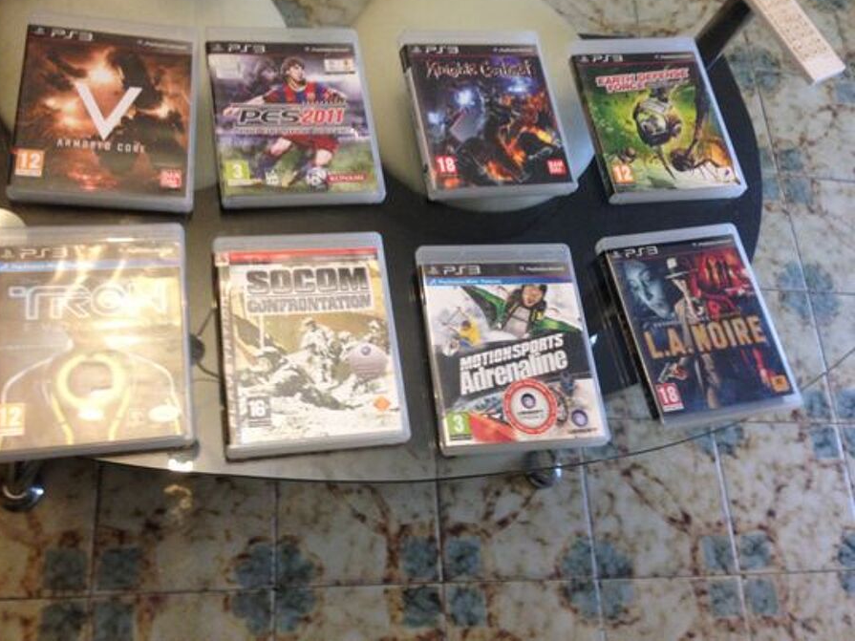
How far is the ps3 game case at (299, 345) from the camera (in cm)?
70.6
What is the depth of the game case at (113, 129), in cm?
74.3
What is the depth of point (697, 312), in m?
0.78
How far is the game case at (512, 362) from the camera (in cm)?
74.3
